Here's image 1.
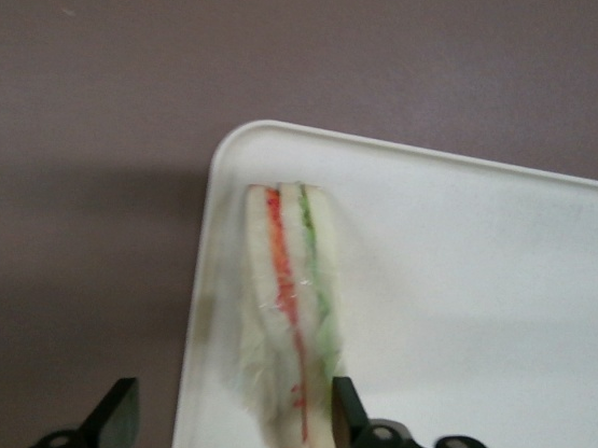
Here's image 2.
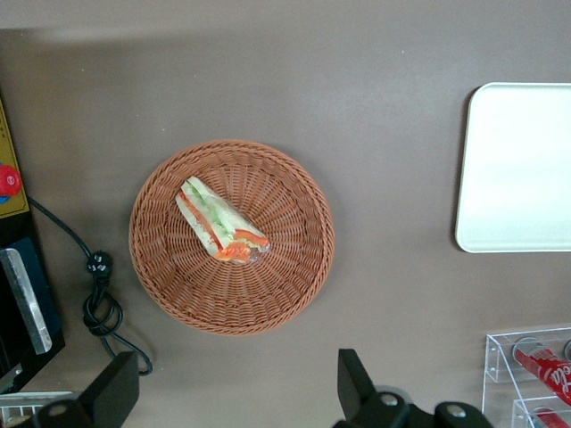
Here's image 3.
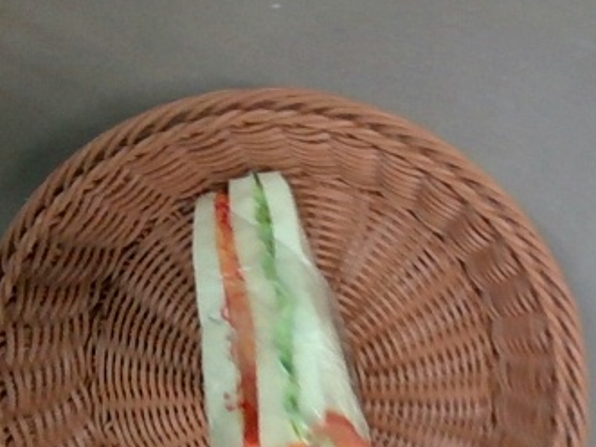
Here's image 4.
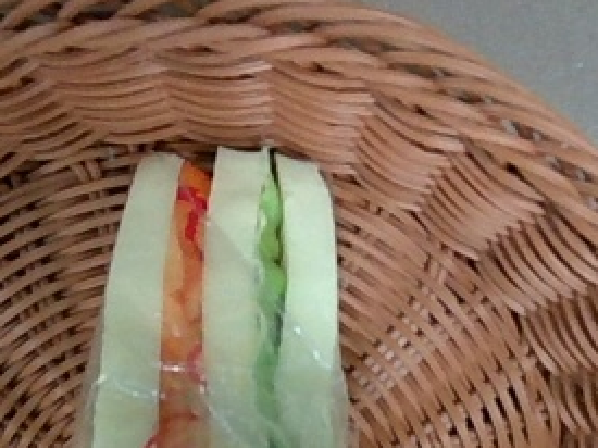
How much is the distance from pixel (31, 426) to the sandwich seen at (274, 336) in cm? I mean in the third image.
Around 16.1 cm

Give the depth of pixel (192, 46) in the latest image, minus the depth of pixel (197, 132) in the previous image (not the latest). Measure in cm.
-15.1 cm

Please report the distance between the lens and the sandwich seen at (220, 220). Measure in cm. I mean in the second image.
Around 43.9 cm

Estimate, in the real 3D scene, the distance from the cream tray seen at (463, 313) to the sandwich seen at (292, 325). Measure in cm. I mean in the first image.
Around 13.4 cm

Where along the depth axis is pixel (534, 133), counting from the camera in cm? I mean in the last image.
Around 17.8 cm

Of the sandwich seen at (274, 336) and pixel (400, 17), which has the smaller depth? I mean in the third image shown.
The sandwich seen at (274, 336)

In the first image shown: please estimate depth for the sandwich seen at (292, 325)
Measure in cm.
Around 20.4 cm

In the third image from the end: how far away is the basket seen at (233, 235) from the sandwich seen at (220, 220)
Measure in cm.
Around 3.3 cm

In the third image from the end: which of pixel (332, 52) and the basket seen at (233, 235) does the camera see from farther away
Pixel (332, 52)

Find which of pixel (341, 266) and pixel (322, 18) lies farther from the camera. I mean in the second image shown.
Pixel (341, 266)

